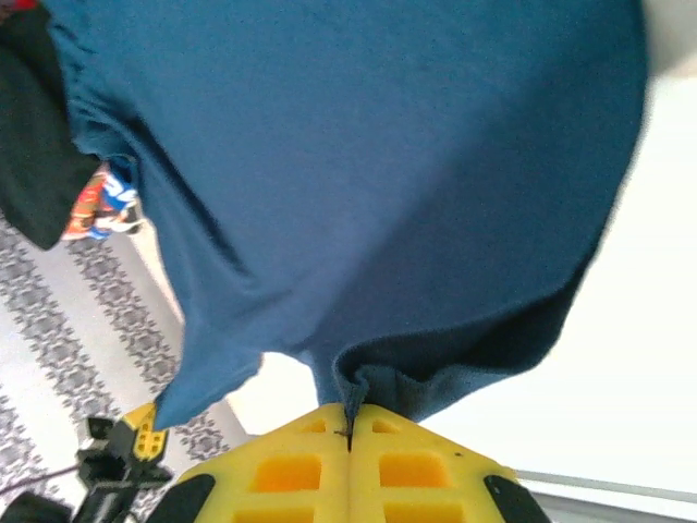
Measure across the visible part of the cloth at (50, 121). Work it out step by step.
Physical span ≈ 28.6 cm
Edge pixels: (50, 39), (50, 247)
Span in the image = 247 − 39 = 208 px
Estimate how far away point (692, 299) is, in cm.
14.4
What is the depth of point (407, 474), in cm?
7.2
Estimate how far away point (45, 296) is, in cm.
81.4
